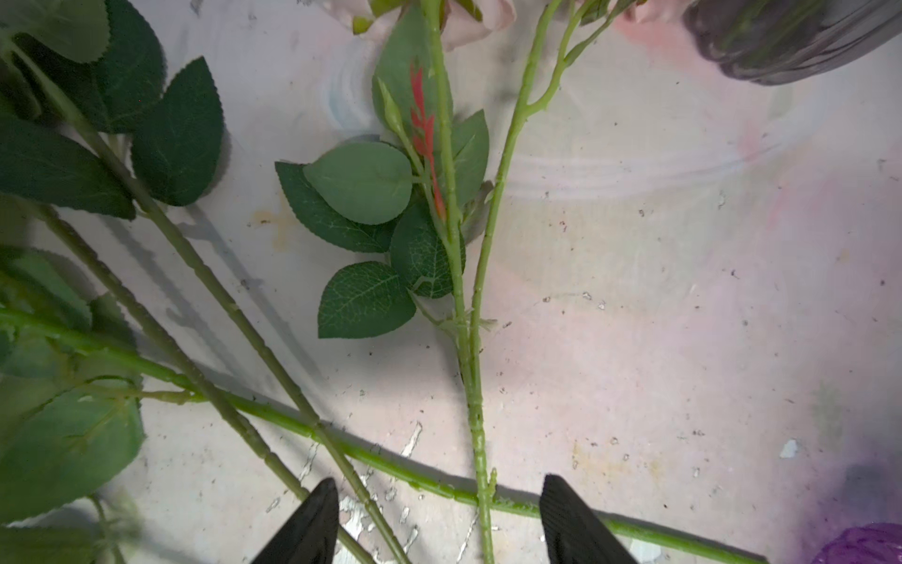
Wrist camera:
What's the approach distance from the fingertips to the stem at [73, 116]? 2.5 inches.
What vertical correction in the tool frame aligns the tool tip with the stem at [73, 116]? 3.7 inches up.
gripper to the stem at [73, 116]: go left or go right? Left.
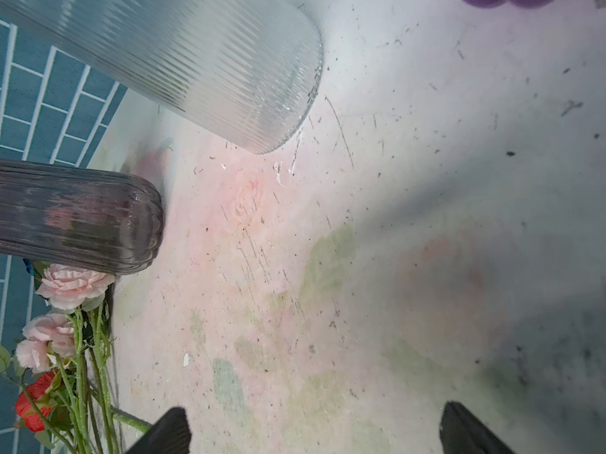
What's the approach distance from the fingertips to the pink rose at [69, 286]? 9.1 inches.
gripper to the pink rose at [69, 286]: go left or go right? Left.
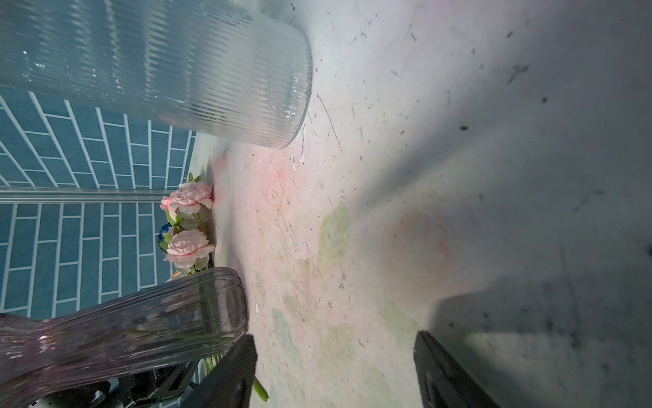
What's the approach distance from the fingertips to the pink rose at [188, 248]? 10.4 inches.
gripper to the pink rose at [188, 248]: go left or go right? Left.
